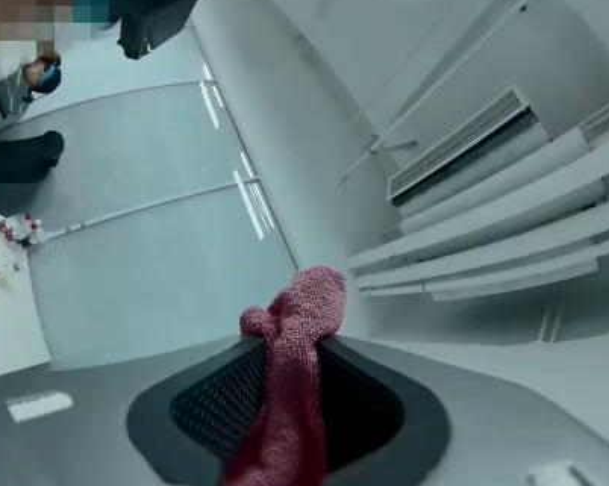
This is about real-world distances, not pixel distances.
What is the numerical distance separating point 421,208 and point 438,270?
0.36m

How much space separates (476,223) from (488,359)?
572mm

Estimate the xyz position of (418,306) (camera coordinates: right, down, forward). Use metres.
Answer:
(0.885, 0.500, 1.664)

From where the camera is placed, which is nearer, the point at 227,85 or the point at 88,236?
the point at 88,236

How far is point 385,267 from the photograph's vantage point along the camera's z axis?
144.9 cm

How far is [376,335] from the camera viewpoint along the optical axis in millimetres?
1539

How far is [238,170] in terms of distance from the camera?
5.111ft

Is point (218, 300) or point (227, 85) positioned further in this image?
point (227, 85)

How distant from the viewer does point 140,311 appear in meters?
1.09

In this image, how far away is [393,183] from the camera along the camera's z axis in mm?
1315

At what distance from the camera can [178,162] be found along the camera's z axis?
139.7 centimetres

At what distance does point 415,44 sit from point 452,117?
581mm

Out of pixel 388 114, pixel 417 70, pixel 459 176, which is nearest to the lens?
pixel 459 176

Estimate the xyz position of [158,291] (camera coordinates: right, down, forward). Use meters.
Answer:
(-0.832, 0.290, 1.165)

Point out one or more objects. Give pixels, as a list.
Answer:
- cloth (287, 441)

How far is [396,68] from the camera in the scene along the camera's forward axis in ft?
4.56

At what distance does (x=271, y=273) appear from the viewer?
145.6 centimetres

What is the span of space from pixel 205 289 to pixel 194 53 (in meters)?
2.22
